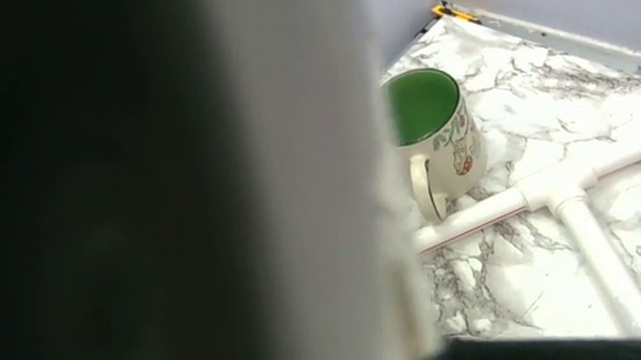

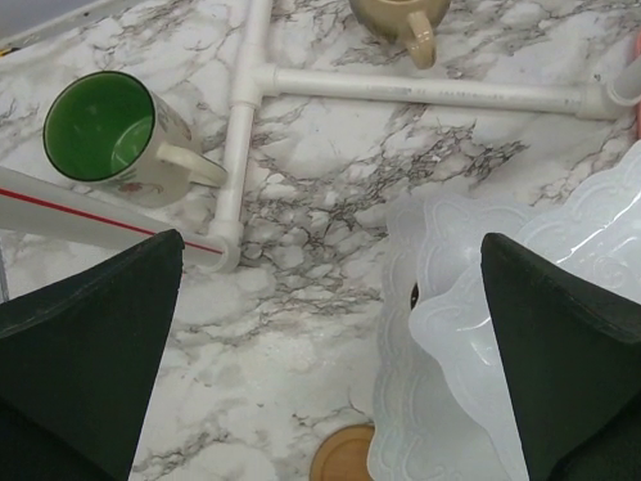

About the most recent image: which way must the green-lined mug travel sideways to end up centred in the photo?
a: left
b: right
b

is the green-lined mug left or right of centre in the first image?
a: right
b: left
a

